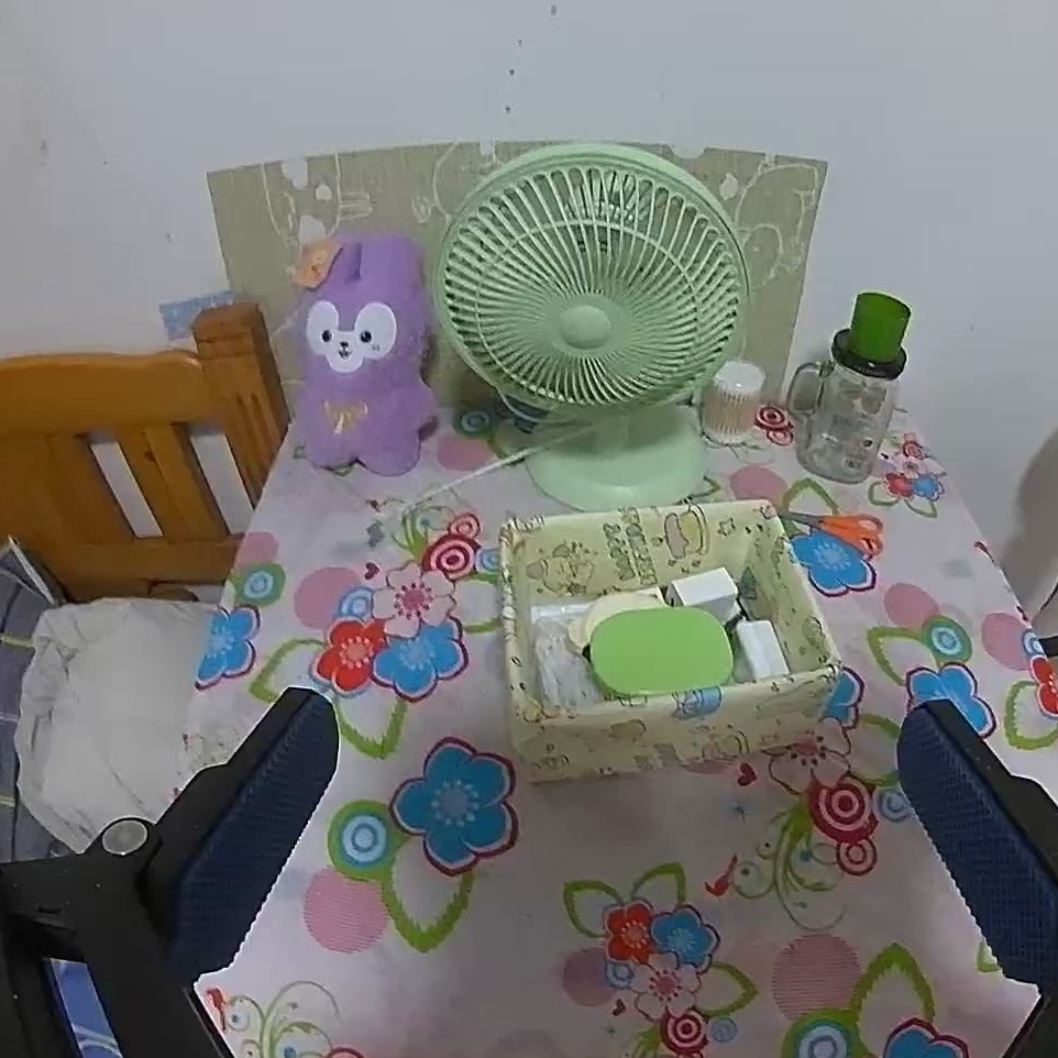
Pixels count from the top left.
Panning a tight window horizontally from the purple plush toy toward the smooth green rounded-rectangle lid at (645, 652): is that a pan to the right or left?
right
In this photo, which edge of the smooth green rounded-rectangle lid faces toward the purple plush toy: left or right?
left
